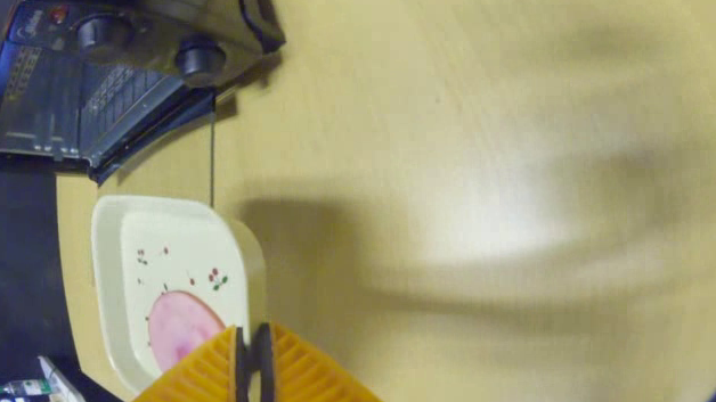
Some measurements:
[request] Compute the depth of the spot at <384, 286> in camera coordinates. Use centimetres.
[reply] about 22.1 cm
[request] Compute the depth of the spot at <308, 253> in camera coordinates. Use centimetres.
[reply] about 25.3 cm
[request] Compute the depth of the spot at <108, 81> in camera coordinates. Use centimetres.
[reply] about 35.5 cm
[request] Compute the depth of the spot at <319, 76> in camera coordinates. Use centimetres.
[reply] about 24.9 cm
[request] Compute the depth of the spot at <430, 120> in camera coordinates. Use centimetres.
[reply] about 20.7 cm
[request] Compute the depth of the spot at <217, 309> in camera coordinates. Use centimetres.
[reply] about 16.4 cm
